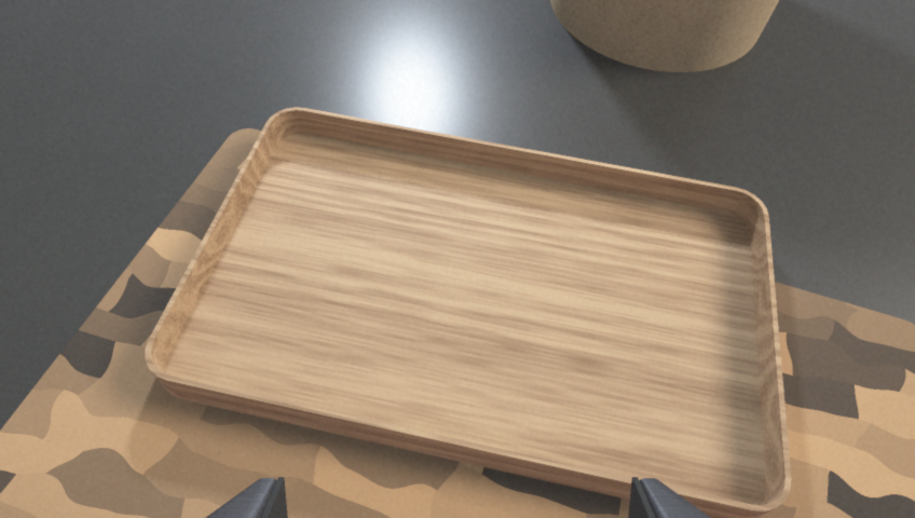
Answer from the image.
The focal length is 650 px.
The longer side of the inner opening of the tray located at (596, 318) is 10.4 in.
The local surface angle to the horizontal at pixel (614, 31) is 88 deg.
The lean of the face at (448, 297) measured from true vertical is 90 deg.
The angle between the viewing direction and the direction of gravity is 35 deg.
